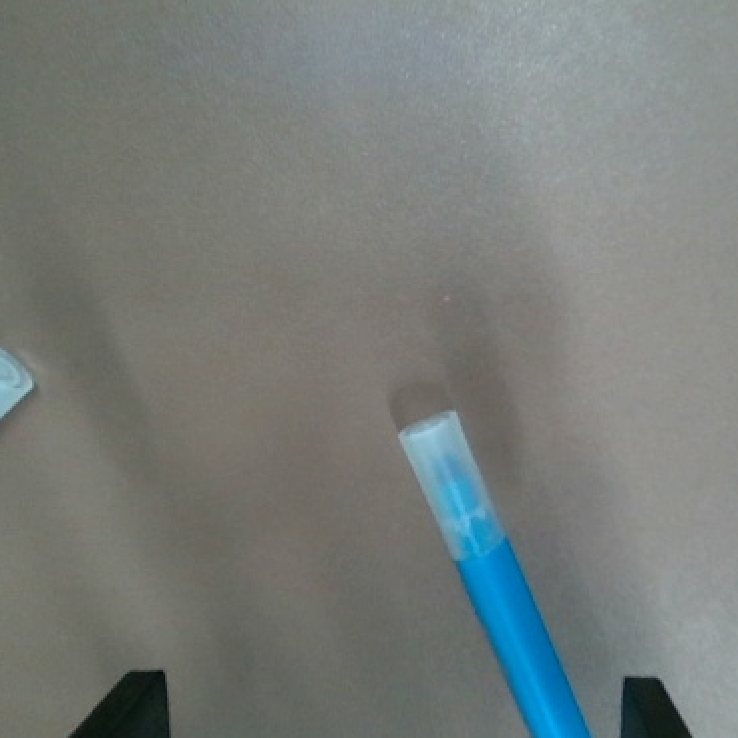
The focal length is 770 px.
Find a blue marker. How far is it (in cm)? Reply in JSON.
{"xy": [514, 639], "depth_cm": 20.0}
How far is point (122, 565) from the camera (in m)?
0.209
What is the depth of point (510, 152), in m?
0.182
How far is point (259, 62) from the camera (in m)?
0.179
